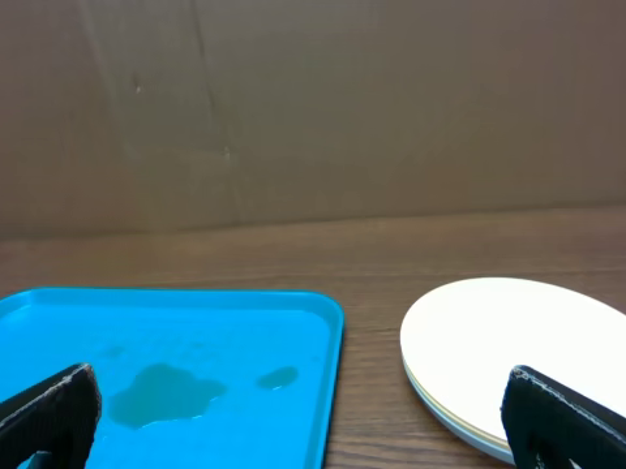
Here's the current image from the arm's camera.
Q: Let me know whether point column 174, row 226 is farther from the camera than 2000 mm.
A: no
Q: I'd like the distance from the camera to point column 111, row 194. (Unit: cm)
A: 64.9 cm
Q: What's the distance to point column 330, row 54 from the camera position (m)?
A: 0.526 m
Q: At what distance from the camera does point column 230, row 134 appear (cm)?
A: 58.8 cm
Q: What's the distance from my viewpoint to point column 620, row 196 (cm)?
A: 56.5 cm
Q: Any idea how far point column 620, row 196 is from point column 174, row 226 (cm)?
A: 63.3 cm
